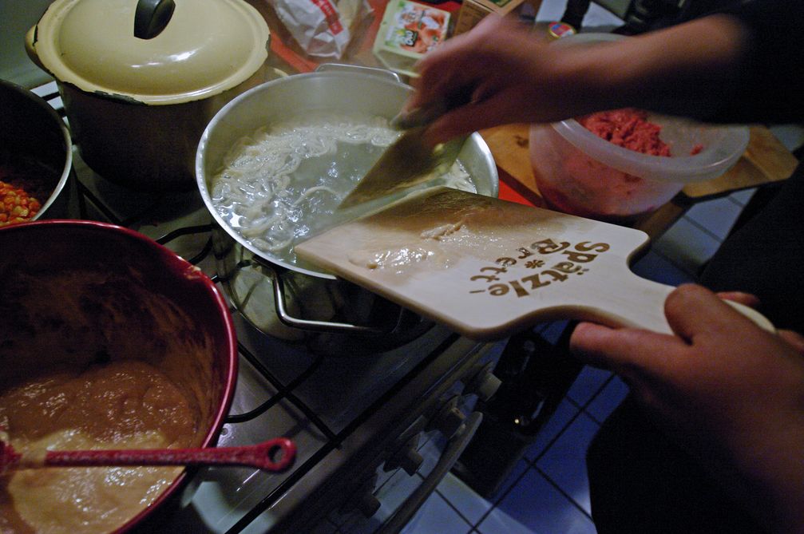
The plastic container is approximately 21.5 cm in width.
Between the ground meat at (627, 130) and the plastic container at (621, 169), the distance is 8.3 cm.
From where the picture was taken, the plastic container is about 63.8 cm away.
